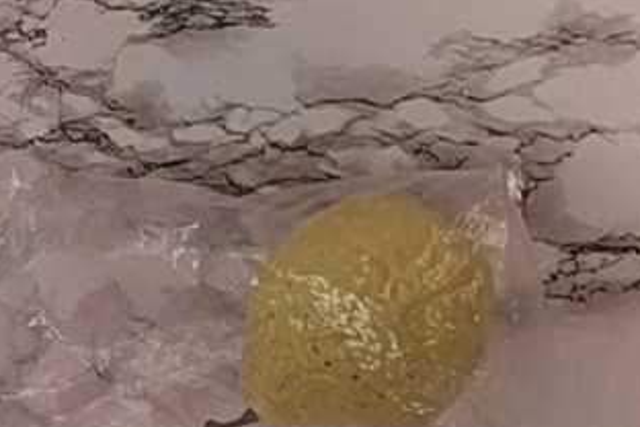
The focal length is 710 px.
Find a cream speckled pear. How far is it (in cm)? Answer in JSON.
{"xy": [370, 304], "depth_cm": 19.2}
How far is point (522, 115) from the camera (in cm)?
28.1
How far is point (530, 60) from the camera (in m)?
0.288
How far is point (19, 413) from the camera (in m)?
0.267
